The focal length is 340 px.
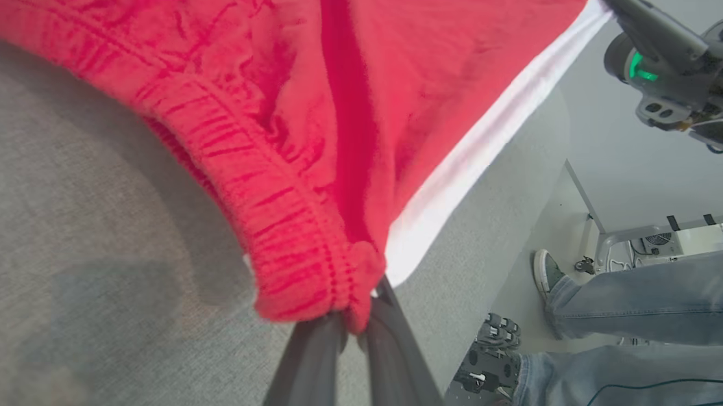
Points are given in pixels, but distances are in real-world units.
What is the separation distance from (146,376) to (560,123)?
0.592m

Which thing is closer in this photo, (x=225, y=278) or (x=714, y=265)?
(x=225, y=278)

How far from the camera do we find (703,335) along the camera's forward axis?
69.3 centimetres

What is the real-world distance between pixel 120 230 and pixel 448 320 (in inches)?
9.45

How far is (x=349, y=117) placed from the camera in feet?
0.505

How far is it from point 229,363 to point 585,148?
4.470 ft

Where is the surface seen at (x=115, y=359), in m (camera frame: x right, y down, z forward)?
(-0.103, 0.066, 0.138)

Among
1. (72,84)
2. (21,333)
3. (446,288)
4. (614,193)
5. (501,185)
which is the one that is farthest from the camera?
(614,193)

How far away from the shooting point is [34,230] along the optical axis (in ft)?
0.429

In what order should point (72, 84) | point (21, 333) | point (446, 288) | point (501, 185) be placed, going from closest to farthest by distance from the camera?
1. point (21, 333)
2. point (72, 84)
3. point (446, 288)
4. point (501, 185)

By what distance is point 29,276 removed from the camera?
4.98 inches

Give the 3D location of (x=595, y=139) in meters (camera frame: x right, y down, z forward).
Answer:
(0.788, -0.214, 1.145)

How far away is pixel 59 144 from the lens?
143 mm

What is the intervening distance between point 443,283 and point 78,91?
270mm

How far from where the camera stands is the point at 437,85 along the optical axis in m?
0.192

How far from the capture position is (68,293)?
13.3 centimetres

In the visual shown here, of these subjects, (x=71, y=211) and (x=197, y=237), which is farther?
(x=197, y=237)

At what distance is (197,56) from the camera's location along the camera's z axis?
0.441ft

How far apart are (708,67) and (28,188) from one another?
390 millimetres

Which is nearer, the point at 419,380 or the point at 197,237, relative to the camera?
the point at 419,380

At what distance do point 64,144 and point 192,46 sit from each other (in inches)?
2.88

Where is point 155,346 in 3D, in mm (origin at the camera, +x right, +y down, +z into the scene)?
(-92, 64, 148)

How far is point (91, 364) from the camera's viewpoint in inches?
5.21
